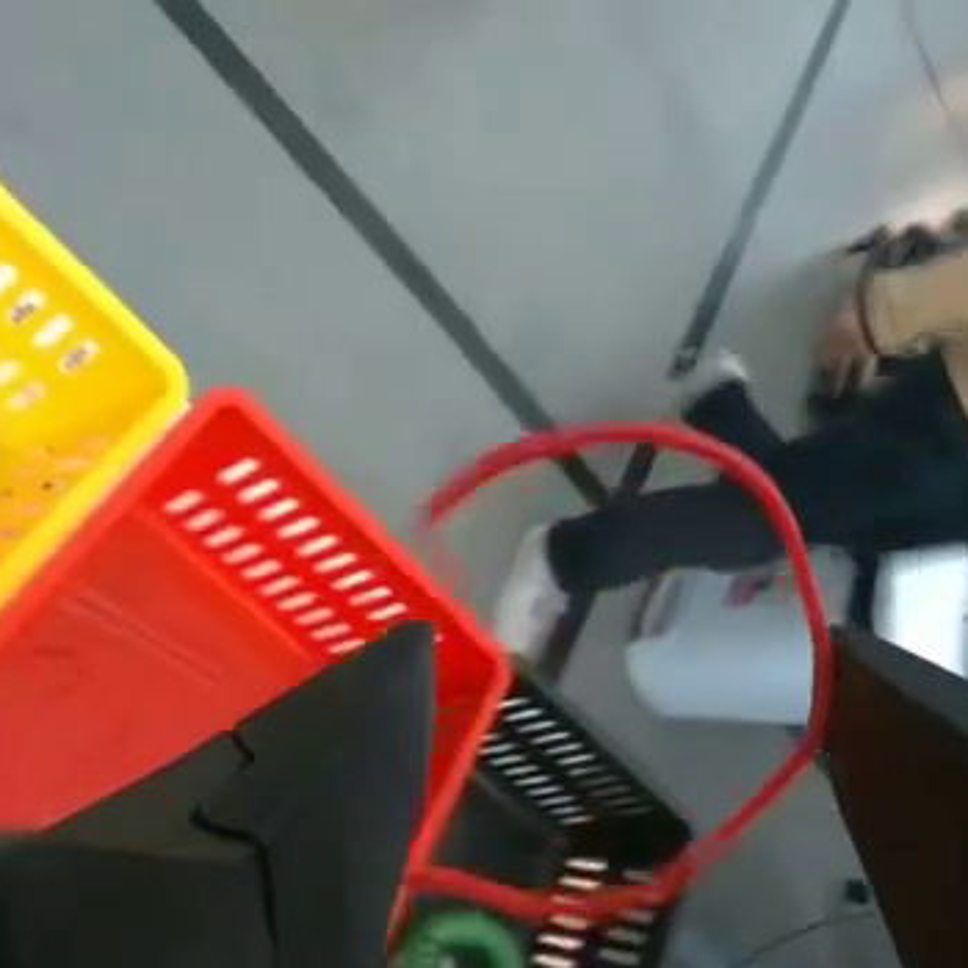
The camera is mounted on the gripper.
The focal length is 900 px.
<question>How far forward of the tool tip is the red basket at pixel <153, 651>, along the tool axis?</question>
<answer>Roughly 11 centimetres.</answer>
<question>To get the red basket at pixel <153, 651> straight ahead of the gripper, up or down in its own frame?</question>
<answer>Down.</answer>
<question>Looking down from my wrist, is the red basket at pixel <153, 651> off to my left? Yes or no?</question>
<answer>yes</answer>
